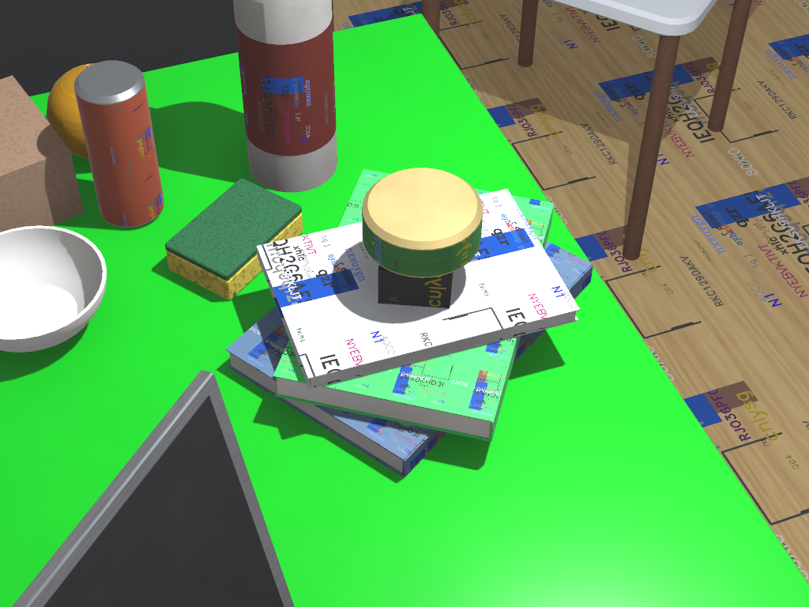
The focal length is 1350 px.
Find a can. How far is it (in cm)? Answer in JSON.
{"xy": [120, 142], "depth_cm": 104.0}
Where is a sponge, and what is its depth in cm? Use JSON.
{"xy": [232, 237], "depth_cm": 106.0}
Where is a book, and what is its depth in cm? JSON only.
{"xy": [388, 337], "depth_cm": 95.3}
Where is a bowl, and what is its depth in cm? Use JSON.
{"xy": [47, 286], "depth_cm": 105.5}
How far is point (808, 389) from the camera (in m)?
2.00
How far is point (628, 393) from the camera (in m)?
0.99
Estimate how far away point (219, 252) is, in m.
1.05
